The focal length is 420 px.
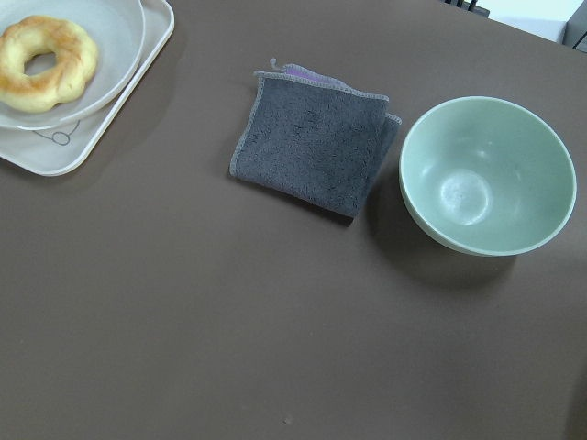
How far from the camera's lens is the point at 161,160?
0.40m

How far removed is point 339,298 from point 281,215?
8.8 cm

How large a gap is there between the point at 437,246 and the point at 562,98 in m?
0.20

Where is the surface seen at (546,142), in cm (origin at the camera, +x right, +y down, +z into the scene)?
(20.2, -6.1, 34.0)

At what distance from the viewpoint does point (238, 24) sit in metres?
0.44

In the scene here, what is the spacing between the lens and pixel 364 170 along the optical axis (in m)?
0.38

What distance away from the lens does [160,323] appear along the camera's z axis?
0.35m

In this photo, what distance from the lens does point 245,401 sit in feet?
1.08

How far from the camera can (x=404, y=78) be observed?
421mm

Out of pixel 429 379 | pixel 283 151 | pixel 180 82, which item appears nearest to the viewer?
pixel 429 379

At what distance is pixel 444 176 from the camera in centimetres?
37.5

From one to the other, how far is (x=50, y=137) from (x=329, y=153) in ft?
0.86

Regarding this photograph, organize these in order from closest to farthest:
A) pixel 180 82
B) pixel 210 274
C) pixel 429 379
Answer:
pixel 429 379, pixel 210 274, pixel 180 82

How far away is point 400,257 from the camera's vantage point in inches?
14.30

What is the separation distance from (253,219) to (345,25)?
0.759ft

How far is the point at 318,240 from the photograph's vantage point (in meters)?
0.37

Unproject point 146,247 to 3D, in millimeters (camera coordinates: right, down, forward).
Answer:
(-129, 26, 369)

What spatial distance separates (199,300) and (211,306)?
12 mm

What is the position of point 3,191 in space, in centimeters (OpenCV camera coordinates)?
(-26.7, -2.5, 38.7)

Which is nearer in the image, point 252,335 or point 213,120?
point 252,335

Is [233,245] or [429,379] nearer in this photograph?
[429,379]

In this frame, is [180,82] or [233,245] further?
[180,82]

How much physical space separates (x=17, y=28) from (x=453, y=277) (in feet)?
1.52
